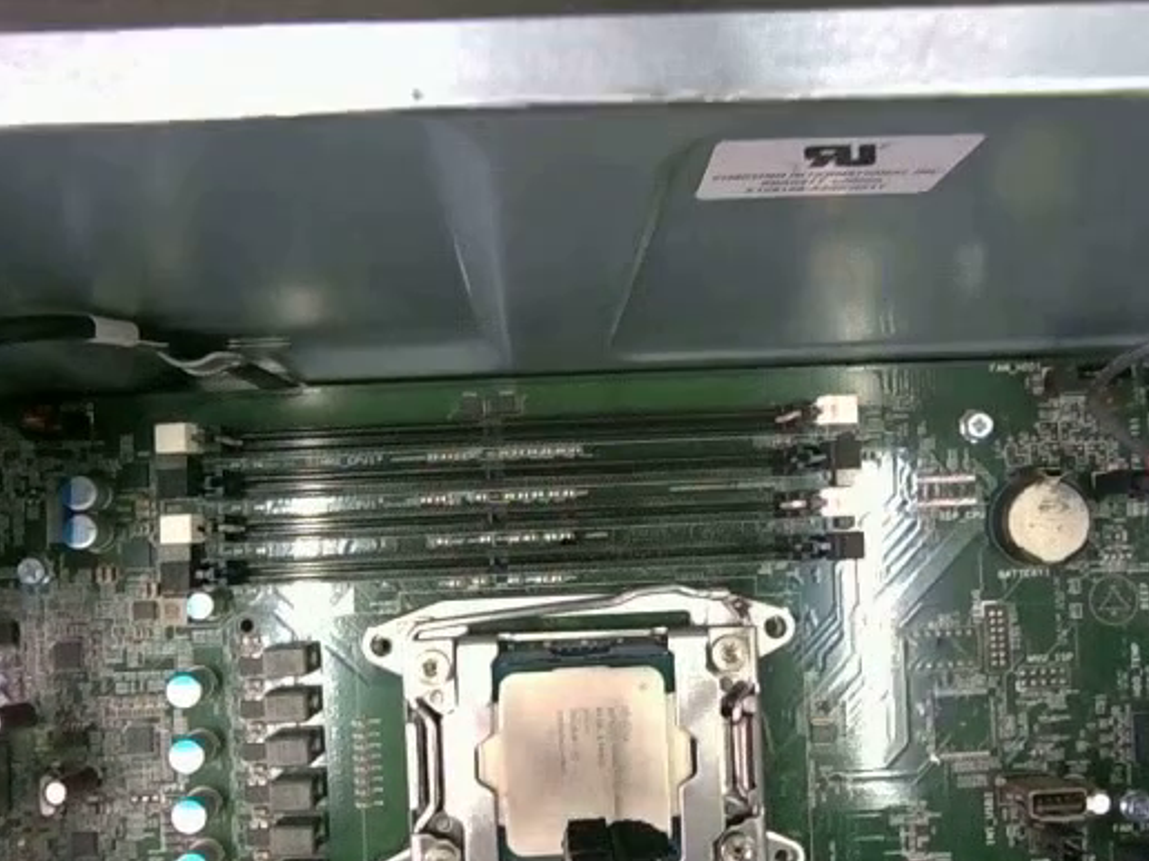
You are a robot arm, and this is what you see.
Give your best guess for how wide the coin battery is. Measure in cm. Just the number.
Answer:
2.3
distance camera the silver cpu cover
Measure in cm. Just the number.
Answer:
20.6
